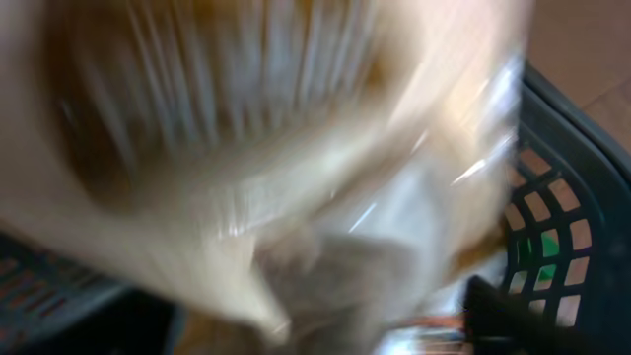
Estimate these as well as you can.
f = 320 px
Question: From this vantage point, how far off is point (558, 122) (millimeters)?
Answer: 240 mm

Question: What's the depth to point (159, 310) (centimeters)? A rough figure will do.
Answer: 8 cm

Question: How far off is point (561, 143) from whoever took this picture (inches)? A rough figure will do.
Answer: 10 in

